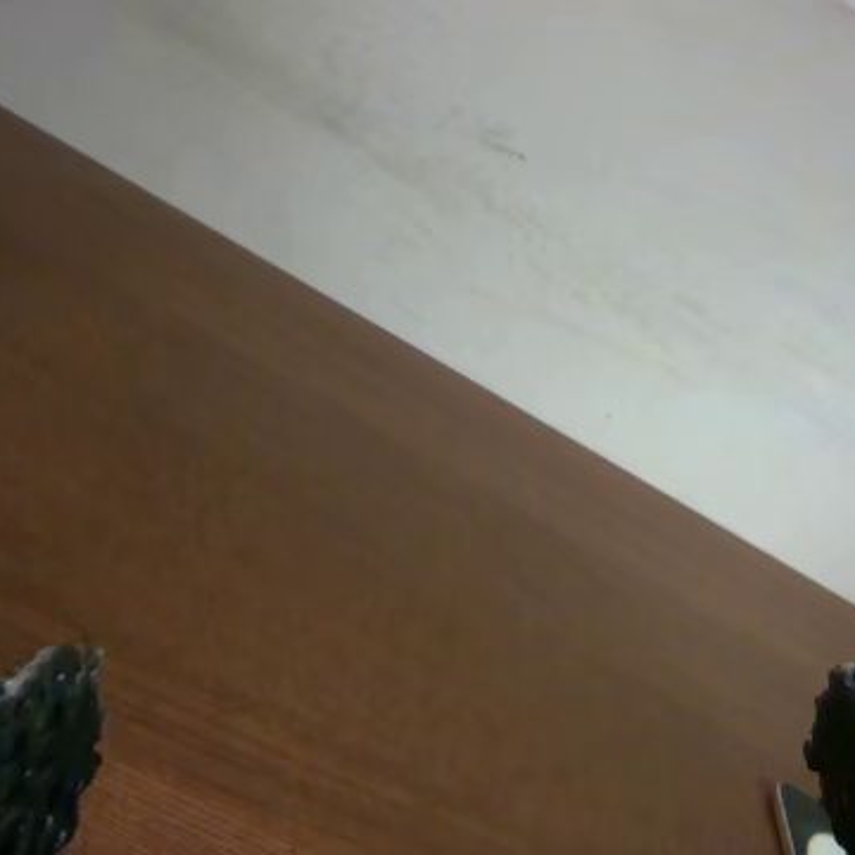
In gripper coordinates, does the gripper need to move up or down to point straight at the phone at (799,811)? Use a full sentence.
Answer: In the end effector's frame, pointing straight at the phone at (799,811) requires the gripper to move down.
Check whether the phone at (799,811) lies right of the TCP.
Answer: Yes
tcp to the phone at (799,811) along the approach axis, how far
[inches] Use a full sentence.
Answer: The along-axis distance from the fingertips to the phone at (799,811) works out to 8.1 inches.
